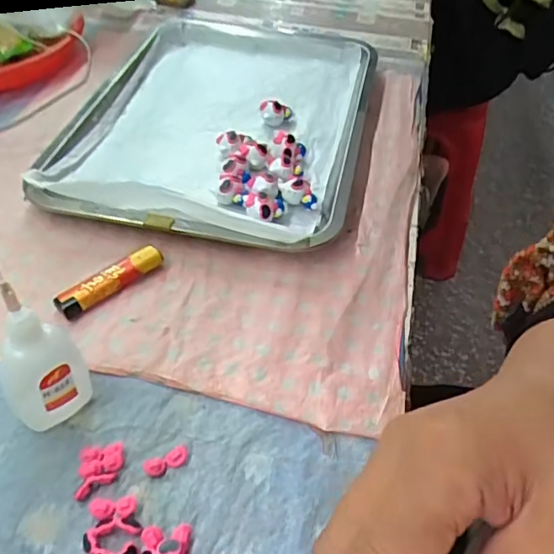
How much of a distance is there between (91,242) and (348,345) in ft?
0.699

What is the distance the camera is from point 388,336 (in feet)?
1.273

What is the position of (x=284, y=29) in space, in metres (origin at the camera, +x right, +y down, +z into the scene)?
(0.009, -0.284, 0.631)

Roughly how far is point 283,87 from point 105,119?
0.177 m

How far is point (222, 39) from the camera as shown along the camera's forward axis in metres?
0.636

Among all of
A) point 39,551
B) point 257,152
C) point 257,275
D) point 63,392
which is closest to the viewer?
point 39,551

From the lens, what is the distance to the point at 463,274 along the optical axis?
1308 mm

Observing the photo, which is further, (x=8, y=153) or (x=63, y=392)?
(x=8, y=153)

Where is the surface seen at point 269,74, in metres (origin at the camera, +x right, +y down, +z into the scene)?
(-0.007, -0.212, 0.575)

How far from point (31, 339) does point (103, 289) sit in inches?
4.04

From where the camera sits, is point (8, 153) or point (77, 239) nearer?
point (77, 239)

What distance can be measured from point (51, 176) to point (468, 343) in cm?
99.0

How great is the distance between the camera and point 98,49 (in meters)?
0.638

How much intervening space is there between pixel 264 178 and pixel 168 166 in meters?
0.093

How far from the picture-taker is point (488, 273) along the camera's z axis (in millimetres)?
1331

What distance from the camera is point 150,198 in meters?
0.419

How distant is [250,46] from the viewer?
62.0 cm

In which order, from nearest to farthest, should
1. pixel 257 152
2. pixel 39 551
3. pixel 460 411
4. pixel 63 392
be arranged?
pixel 460 411 → pixel 39 551 → pixel 63 392 → pixel 257 152

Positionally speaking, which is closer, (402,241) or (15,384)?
(15,384)

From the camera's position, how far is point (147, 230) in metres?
0.420

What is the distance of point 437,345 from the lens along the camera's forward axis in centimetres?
120.2

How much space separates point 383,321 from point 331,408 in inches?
3.48

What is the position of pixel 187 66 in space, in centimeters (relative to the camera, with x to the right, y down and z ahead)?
(-9.9, -23.2, 60.4)
